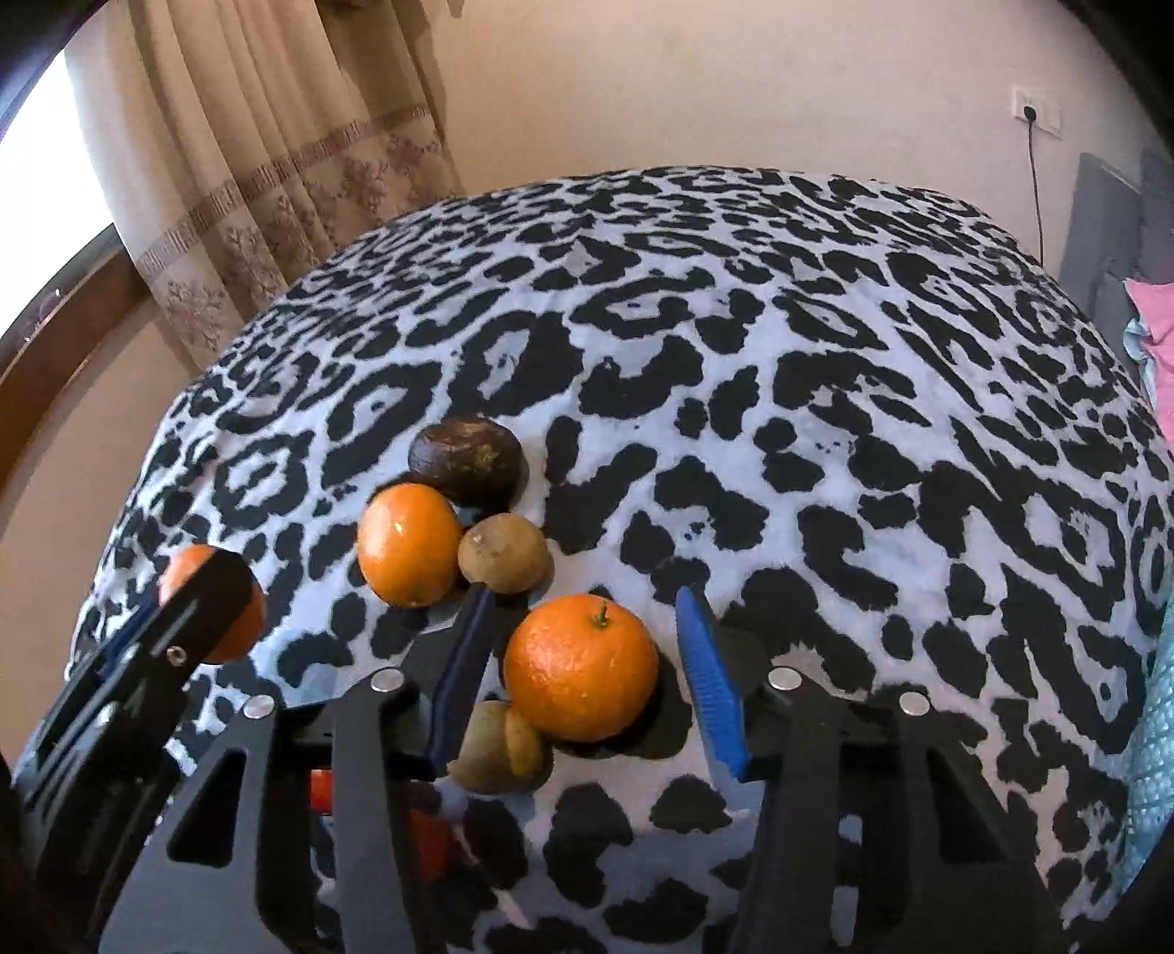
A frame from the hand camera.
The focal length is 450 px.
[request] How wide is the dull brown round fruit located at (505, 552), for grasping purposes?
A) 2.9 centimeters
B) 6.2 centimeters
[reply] A
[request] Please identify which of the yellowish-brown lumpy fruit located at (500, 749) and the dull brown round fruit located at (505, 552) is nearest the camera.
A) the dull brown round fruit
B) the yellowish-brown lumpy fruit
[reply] B
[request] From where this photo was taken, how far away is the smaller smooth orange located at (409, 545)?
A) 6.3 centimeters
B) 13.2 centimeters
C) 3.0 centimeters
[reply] B
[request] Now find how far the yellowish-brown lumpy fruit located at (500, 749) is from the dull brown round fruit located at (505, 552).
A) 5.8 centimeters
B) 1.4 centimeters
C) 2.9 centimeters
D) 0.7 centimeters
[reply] A
